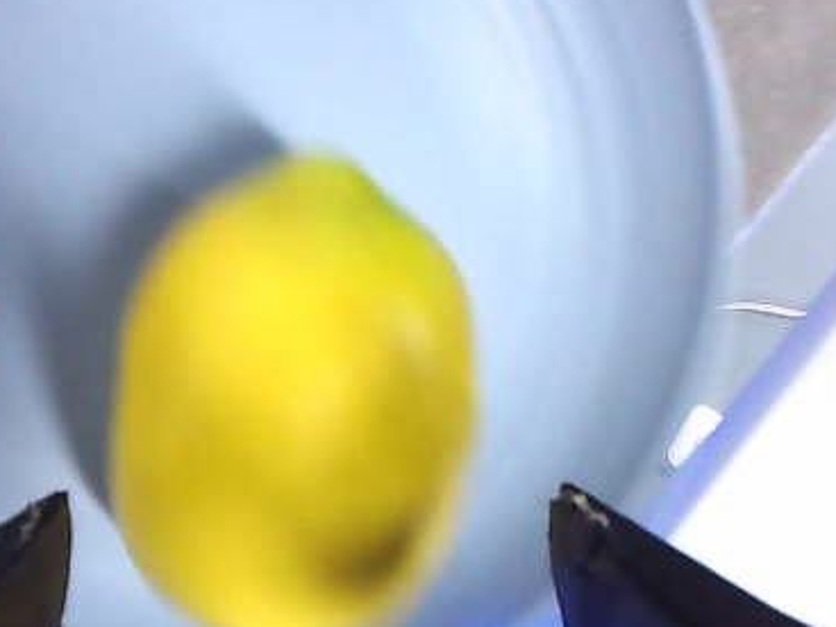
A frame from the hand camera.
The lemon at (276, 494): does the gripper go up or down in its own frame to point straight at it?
For pointing at the lemon at (276, 494), the required vertical shift in the gripper frame is down.
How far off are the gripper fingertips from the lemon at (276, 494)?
Right now, the lemon at (276, 494) is 2.3 inches from the gripper tips.
